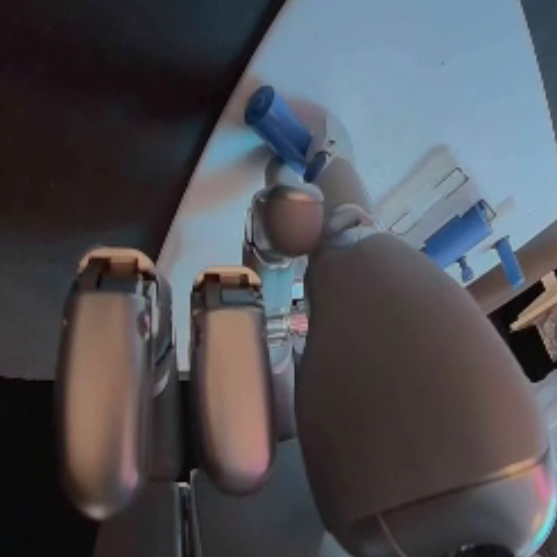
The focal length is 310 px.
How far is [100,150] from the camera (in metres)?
0.115

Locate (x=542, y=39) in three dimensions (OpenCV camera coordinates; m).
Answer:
(0.125, -0.095, 0.092)

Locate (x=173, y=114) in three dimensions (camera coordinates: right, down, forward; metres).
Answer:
(-0.043, -0.050, 0.111)

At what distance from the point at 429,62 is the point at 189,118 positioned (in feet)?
0.330

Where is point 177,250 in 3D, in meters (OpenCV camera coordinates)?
(-0.058, -0.012, 0.173)

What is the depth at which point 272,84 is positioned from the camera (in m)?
0.105

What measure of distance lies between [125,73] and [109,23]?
0.053 ft

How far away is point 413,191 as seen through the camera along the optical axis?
161mm

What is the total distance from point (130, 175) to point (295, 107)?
3.03 inches

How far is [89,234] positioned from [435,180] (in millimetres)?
190

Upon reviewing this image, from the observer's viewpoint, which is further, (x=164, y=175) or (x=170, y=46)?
(x=164, y=175)

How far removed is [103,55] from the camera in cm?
8.7

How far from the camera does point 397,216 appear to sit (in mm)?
172

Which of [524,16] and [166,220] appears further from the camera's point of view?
[166,220]

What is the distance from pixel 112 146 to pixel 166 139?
24 millimetres

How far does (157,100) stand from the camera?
10.5 centimetres

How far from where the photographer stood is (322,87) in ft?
0.356

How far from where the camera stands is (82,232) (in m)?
0.147

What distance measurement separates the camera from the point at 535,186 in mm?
196

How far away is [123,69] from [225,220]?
0.267ft

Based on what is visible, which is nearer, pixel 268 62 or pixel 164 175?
pixel 268 62
